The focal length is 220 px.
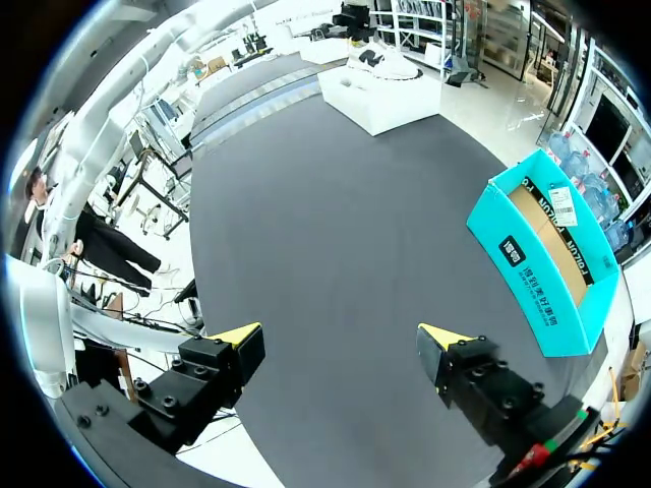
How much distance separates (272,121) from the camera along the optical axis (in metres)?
0.77

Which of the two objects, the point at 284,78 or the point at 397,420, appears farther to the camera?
the point at 284,78

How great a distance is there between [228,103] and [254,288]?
1.36 metres

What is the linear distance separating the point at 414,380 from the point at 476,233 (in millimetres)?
342

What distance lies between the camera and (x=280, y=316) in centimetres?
42.9

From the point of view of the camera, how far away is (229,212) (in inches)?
22.83

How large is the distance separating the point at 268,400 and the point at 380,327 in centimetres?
29.1

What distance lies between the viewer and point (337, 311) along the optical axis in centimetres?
41.5

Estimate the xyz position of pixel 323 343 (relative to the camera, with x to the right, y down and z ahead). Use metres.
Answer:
(-0.033, 0.184, 0.393)

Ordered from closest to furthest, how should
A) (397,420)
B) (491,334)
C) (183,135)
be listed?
(397,420), (491,334), (183,135)

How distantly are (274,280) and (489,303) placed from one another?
1.572 ft

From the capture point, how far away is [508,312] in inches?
13.49

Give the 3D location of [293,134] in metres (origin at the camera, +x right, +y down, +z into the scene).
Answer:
(-0.172, -0.421, 0.685)

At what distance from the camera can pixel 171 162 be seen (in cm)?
153.3

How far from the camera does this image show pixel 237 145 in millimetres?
737

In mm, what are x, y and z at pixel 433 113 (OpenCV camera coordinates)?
(342, -502, 612)

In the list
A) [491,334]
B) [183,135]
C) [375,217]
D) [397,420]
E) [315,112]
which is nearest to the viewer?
[397,420]

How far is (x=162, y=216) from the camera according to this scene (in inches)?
74.94

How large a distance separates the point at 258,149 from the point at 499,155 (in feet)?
6.75

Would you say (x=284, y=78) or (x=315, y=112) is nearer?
(x=315, y=112)

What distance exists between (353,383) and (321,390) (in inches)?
2.55

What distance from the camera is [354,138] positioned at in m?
0.61

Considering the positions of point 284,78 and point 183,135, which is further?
point 183,135
